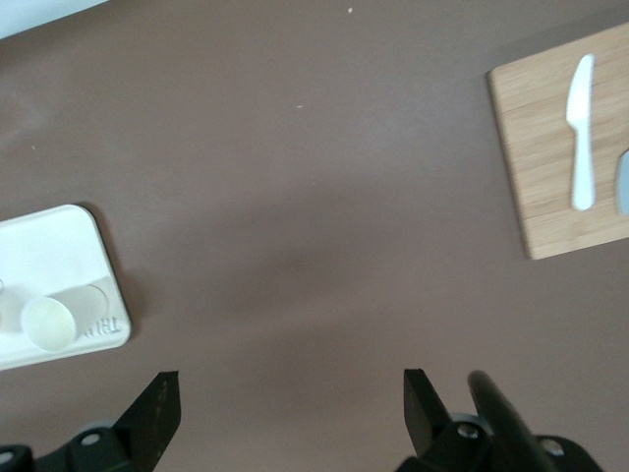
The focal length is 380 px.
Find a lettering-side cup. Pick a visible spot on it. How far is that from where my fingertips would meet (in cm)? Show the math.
Where the fingertips would meet: at (291, 376), depth ~ 16.4 cm
Lettering-side cup: at (49, 323), depth ~ 49.3 cm
Forward = object depth - fingertip depth = 49.3 - 16.4 = 32.9 cm
Right of the fingertips ~ -33.9 cm
Down from the fingertips ~ 5.2 cm
Total distance = sqrt(forward**2 + right**2 + down**2) = sqrt(32.9**2 + (-33.9)**2 + 5.2**2) = 47.5 cm
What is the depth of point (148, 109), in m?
0.504
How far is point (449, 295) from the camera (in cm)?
50.8
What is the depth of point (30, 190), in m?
0.546
